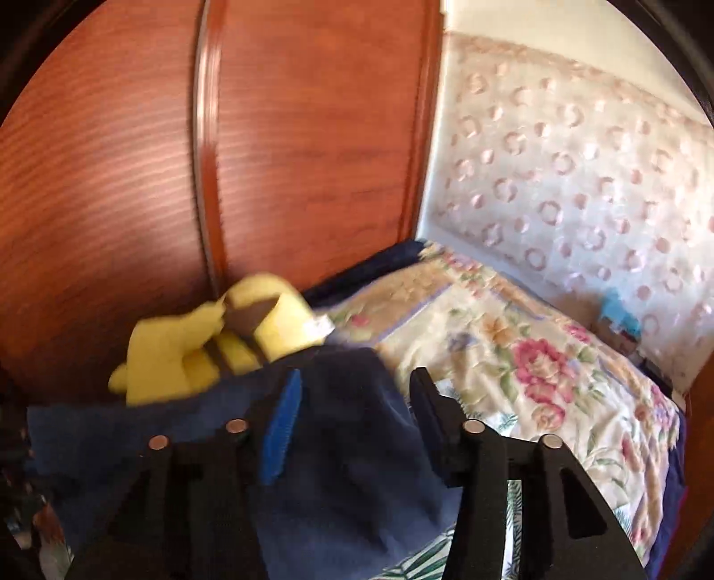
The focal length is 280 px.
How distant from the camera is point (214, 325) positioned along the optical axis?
0.412 m

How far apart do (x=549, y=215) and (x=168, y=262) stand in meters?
1.747

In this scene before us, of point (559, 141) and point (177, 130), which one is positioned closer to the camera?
point (177, 130)

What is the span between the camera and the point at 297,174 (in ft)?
2.055

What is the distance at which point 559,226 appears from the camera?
121.9 cm

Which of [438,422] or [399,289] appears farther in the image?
[399,289]

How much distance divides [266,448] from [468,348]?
0.726 meters

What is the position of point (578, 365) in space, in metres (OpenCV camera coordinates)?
(0.734, 0.198, 0.678)

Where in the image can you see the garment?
(348,468)

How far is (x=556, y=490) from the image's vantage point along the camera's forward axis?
47 millimetres

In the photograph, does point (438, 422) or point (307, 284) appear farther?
point (307, 284)

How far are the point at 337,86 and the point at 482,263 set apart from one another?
1.488 m

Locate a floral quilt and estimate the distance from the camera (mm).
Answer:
(535, 357), 711 mm

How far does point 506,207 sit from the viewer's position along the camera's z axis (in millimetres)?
1435

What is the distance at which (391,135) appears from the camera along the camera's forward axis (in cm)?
75.2

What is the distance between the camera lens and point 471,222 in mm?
1659

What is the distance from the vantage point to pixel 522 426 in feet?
1.751

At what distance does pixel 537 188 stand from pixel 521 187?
0.352 ft

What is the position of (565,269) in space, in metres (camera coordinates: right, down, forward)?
(1.223, -0.211, 1.271)
